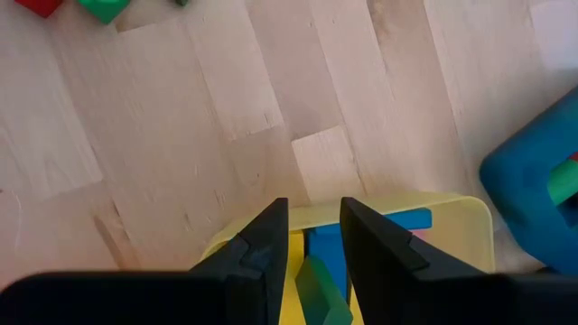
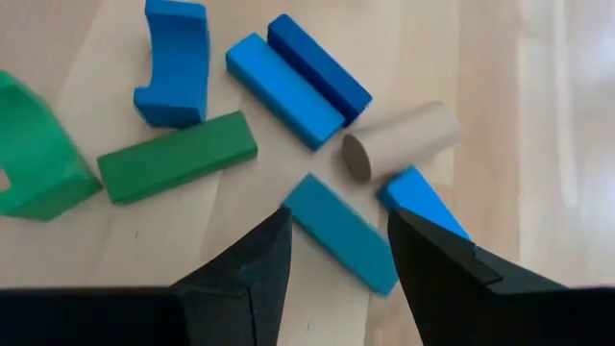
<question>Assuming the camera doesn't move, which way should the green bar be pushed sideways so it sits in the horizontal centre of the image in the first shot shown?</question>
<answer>Left</answer>
